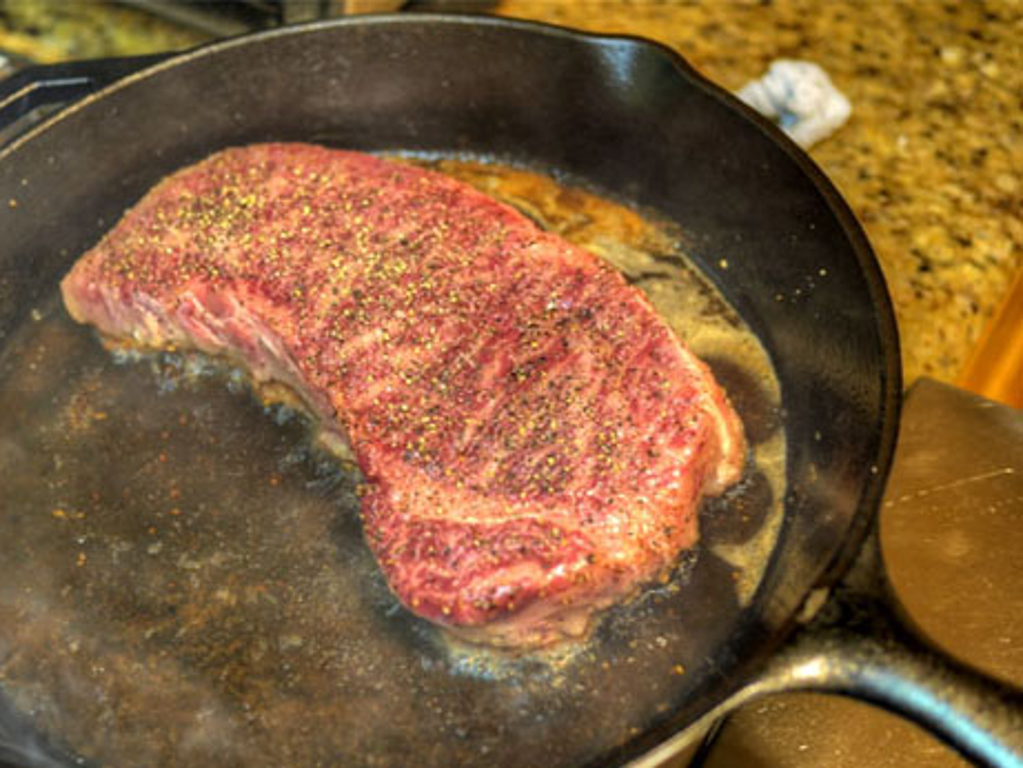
Hey, how wide's the steak at 436,371? Answer in a sentence.
Answer:
Measured across, the steak at 436,371 comes to 9.6 cm.
Could you estimate how far the steak at 436,371 is from the camera? Answer in a sentence.
Answer:
The photo places the steak at 436,371 at a depth of 47.6 cm.
